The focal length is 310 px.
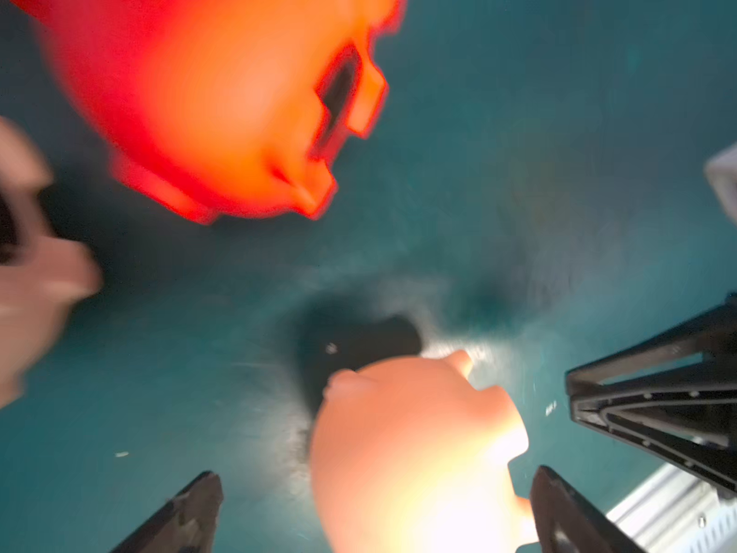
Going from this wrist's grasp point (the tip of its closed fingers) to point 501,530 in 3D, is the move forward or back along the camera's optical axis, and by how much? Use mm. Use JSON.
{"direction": "forward", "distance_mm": 40}

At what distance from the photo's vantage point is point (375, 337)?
0.687 ft

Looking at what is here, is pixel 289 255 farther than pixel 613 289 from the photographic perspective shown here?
No

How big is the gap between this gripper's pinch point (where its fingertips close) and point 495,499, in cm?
8.0

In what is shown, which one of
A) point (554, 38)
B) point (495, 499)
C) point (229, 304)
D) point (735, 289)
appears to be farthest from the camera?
point (735, 289)

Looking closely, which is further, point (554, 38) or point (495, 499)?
point (554, 38)

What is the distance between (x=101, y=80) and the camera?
9.2 cm

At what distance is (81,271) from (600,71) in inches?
13.84

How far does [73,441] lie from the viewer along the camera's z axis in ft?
0.568

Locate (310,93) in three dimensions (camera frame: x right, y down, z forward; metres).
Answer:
(-0.019, -0.055, 0.102)

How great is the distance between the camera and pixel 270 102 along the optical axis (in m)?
0.096

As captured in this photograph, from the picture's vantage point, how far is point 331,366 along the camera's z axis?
0.668 ft

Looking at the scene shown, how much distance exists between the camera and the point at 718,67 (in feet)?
0.853

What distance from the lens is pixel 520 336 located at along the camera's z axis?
0.237 meters

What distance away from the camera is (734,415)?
13.7cm

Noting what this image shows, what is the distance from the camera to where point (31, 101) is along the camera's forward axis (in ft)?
0.512

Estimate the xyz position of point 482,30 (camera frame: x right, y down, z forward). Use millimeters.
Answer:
(76, -153, 208)

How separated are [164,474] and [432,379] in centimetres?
17.0

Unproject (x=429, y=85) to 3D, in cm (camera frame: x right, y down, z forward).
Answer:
(4.0, -11.5, 20.3)

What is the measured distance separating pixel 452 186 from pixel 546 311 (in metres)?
0.121

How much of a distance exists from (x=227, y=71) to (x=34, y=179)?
0.383 ft

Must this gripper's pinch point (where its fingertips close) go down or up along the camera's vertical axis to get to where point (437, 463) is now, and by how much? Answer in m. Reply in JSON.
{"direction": "down", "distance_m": 0.023}

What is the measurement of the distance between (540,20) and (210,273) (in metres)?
0.271

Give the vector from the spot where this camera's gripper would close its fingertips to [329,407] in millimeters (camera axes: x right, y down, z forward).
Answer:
(-23, 12, 69)

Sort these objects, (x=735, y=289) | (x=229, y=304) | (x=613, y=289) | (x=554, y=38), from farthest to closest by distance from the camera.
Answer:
(x=735, y=289) > (x=613, y=289) > (x=554, y=38) > (x=229, y=304)

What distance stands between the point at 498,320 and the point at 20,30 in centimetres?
30.8

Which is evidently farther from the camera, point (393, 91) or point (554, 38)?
point (554, 38)
